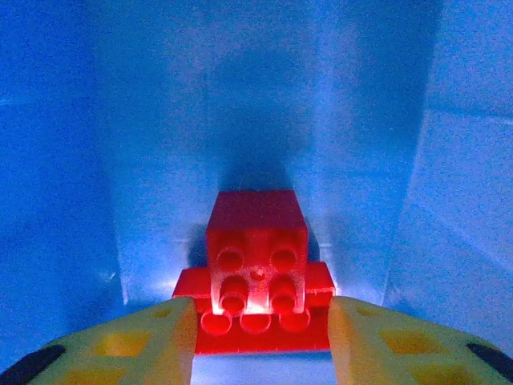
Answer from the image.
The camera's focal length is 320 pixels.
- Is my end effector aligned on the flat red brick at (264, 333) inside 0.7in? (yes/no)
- No
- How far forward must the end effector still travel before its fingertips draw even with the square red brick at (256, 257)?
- 13mm
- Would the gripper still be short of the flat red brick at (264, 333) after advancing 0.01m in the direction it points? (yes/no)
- Yes
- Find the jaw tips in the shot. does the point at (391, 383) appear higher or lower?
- Lower
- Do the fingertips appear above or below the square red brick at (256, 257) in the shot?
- Below
